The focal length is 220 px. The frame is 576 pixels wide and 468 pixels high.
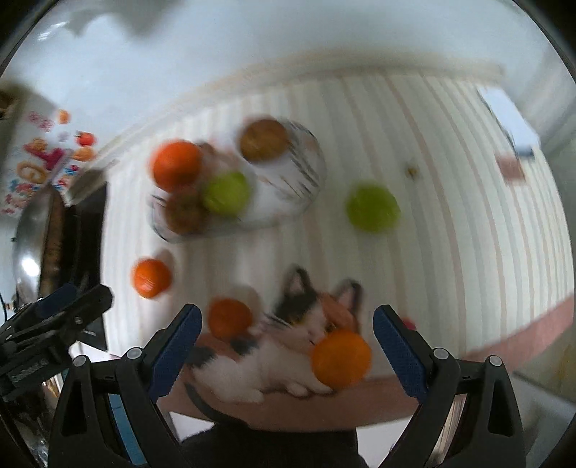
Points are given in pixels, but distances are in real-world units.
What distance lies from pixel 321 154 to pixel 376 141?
3.16 inches

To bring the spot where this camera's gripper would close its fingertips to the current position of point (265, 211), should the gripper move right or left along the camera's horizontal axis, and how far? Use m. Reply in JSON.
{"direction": "left", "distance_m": 0.026}

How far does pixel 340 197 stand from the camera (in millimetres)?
267

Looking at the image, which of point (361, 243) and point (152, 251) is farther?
point (152, 251)

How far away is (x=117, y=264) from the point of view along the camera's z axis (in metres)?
0.35

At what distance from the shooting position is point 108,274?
1.181ft

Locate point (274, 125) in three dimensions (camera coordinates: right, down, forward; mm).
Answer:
(-13, -143, 241)

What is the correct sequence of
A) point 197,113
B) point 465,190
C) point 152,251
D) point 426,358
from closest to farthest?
point 426,358
point 465,190
point 152,251
point 197,113

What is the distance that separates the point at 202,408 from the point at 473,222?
1.558ft

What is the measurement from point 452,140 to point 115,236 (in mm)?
641

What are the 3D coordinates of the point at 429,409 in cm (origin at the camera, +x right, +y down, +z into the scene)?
(4.0, 4.6, 3.9)

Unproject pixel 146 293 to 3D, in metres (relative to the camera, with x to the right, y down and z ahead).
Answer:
(-0.202, 0.072, 0.273)

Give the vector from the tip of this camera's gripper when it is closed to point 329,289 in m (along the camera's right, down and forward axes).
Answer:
(0.051, 0.017, 0.122)

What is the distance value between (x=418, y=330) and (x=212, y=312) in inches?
9.48

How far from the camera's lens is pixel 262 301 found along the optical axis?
0.27 metres

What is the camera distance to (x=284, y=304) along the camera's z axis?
0.26 metres

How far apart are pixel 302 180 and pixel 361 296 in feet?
0.51

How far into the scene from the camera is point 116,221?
1.234 ft

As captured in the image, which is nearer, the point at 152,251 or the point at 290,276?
the point at 290,276

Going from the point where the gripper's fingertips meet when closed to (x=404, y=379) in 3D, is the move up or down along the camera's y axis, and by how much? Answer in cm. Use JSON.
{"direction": "down", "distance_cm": 1.7}

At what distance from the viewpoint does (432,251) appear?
0.23m

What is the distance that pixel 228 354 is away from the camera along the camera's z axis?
10.51 inches

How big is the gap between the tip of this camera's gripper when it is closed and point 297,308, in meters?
0.13

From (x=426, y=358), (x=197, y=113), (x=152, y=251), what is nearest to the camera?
(x=426, y=358)

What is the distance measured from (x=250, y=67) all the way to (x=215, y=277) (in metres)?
0.36

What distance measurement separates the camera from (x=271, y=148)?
0.826 ft

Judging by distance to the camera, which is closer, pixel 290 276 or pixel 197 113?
pixel 290 276
